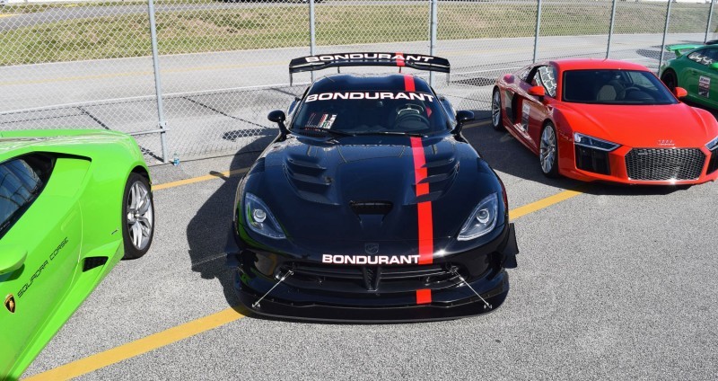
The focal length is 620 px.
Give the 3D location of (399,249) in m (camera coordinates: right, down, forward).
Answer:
(0.24, 0.35, 3.67)

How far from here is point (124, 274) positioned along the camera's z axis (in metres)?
4.71

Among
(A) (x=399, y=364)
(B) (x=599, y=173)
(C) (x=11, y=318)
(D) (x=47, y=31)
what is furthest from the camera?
(D) (x=47, y=31)

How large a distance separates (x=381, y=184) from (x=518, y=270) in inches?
53.6

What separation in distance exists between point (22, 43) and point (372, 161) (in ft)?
50.5

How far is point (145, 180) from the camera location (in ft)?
17.2

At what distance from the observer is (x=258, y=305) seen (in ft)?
12.4

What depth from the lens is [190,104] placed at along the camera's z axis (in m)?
11.2

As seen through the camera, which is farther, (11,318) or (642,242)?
(642,242)

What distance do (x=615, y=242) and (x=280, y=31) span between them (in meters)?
16.8

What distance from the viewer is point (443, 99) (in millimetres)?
6047

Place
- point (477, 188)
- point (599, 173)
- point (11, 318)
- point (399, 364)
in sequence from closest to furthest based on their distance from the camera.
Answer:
point (11, 318) → point (399, 364) → point (477, 188) → point (599, 173)

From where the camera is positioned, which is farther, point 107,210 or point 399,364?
point 107,210

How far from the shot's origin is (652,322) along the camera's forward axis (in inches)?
158

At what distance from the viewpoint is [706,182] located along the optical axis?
7.13 metres

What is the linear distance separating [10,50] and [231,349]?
15572mm

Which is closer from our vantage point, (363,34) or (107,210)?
(107,210)

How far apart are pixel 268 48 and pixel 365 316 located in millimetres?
16249

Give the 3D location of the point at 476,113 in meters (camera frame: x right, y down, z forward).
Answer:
(2.00, -1.31, 10.62)

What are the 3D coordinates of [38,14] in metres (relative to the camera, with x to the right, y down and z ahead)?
(-6.60, -3.61, 12.82)

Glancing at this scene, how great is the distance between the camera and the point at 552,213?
604cm

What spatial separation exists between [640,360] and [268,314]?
218 cm

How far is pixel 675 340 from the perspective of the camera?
149 inches
